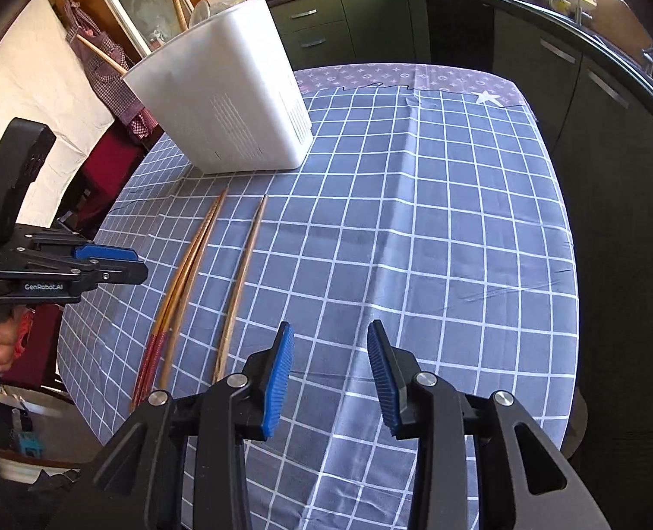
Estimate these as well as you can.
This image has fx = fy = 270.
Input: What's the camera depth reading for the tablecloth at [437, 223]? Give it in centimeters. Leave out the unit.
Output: 17.6
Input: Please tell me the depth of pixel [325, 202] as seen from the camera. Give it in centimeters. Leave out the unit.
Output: 20.8
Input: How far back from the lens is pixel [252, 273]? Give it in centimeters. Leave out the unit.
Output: 19.6
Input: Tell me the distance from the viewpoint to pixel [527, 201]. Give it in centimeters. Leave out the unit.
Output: 16.3
